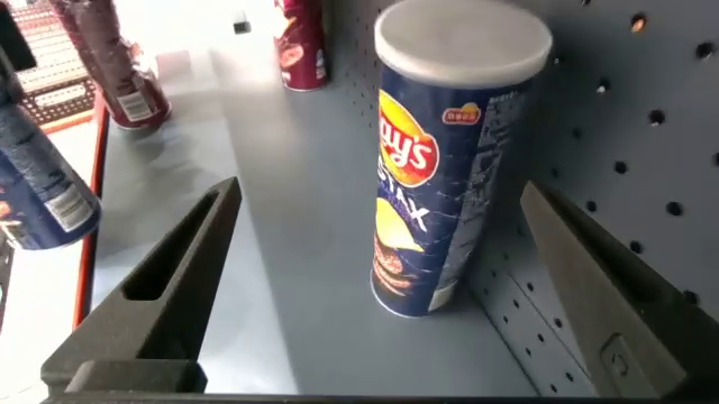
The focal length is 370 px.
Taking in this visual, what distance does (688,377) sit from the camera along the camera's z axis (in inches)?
2.46

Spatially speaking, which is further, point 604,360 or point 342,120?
point 342,120

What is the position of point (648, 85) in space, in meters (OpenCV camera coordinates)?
(0.114, -0.045, 0.143)

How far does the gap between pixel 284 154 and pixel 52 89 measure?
0.54 m

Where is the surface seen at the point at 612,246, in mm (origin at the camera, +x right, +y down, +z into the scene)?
(62, 11, 89)

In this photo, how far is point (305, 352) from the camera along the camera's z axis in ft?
0.92

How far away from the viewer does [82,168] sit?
1.346 ft

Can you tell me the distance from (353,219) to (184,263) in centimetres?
28.3

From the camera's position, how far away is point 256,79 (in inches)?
20.87

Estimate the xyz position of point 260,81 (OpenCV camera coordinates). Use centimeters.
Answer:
(-14.0, -17.2, 52.6)

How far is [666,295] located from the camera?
7.7 cm

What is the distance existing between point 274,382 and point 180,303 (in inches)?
8.53

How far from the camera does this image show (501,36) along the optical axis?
15.5 centimetres

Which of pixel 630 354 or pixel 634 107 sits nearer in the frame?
pixel 630 354

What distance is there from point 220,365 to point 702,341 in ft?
0.92

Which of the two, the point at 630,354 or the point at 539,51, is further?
the point at 539,51

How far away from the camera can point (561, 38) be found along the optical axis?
0.564 feet

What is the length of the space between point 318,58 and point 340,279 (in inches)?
11.95

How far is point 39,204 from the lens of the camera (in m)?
0.28

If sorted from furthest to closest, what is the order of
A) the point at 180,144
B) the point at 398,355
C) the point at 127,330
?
the point at 180,144 → the point at 398,355 → the point at 127,330

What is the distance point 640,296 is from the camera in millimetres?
81

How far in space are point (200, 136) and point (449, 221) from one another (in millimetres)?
359

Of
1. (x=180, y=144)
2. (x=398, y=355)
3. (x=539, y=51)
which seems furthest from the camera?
(x=180, y=144)
